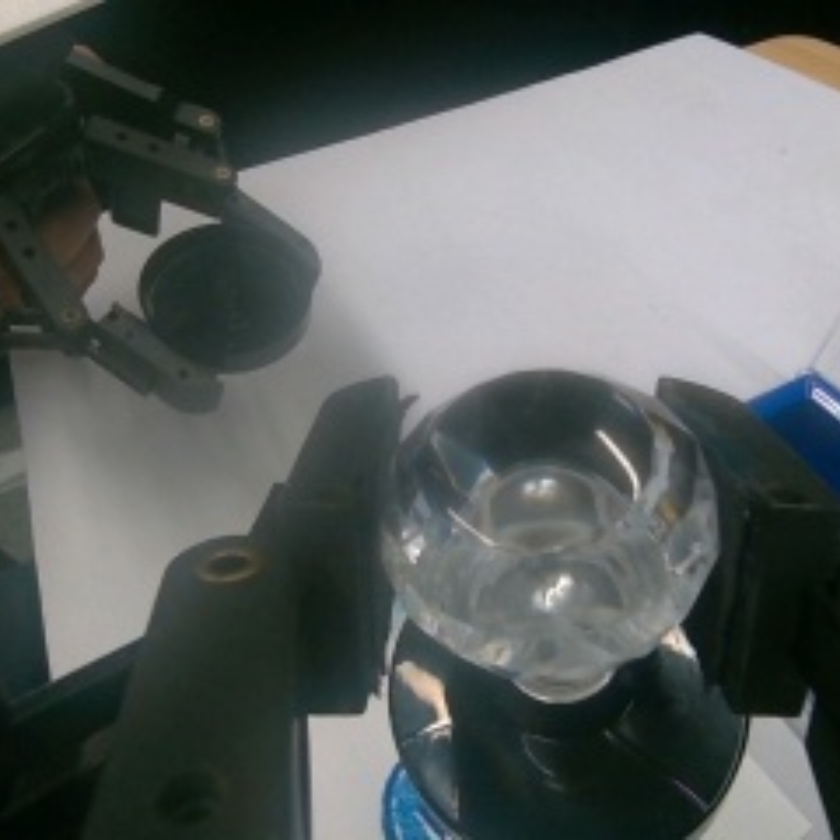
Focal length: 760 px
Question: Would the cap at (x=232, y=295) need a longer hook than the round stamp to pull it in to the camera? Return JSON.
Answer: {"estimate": "yes"}

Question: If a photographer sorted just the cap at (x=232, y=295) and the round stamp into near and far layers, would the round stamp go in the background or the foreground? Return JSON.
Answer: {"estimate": "the foreground"}

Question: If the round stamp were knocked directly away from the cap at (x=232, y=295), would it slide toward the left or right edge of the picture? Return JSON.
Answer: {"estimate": "right"}

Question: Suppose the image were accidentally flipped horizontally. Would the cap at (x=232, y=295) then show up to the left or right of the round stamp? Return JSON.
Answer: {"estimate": "right"}

